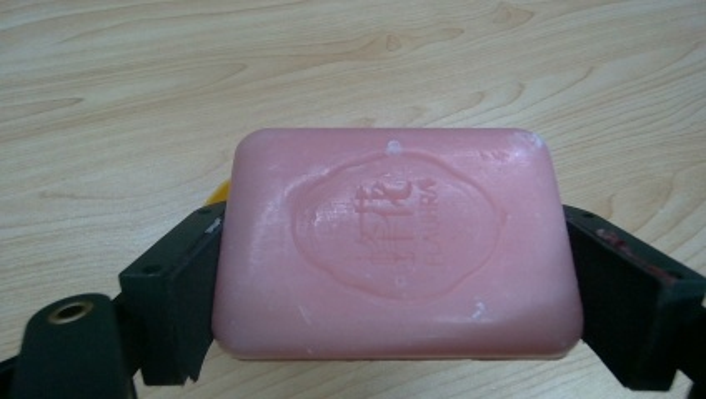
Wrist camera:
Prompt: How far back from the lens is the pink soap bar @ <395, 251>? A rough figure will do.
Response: 8 centimeters.

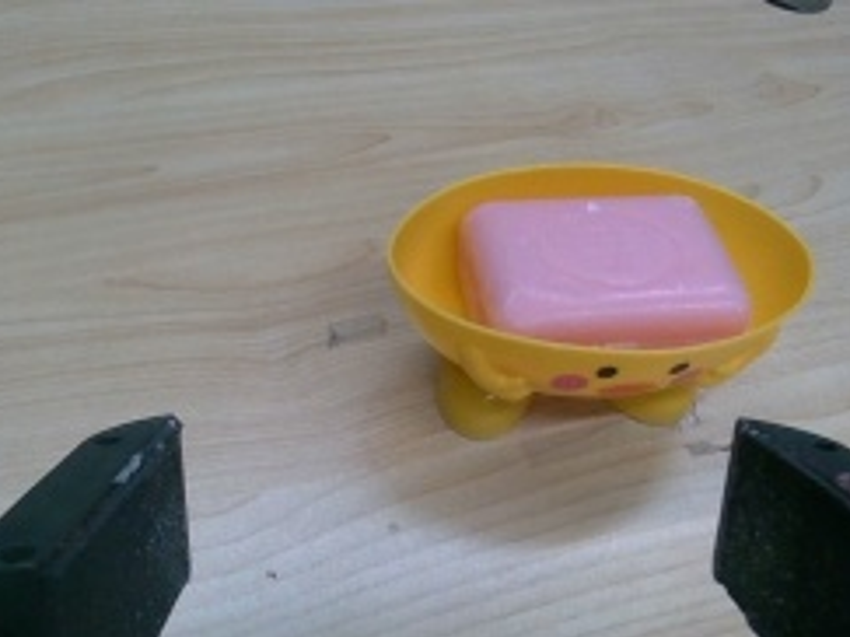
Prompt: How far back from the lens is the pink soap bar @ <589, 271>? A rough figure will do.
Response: 21 centimeters.

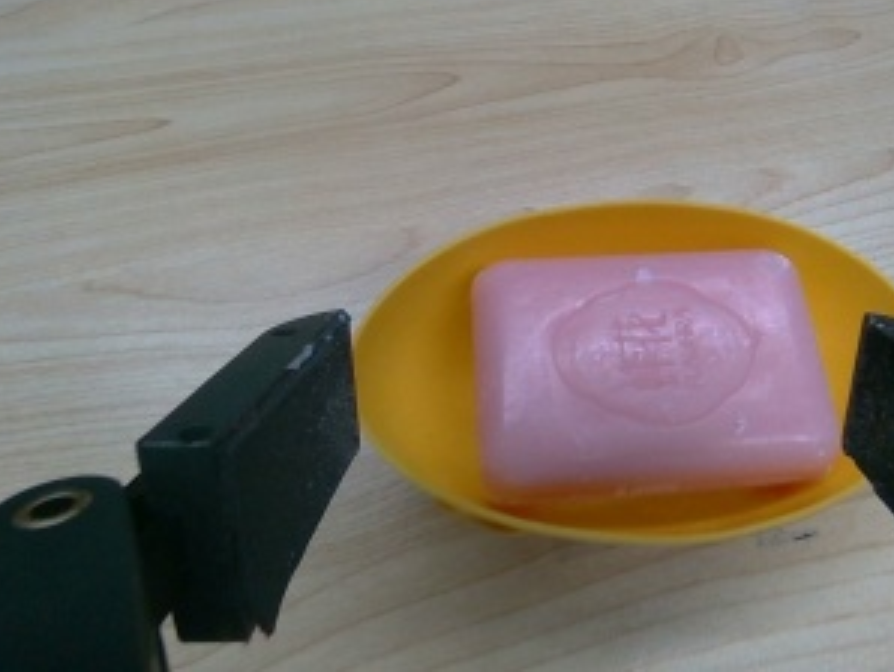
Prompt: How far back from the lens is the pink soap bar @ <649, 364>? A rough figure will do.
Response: 14 centimeters.

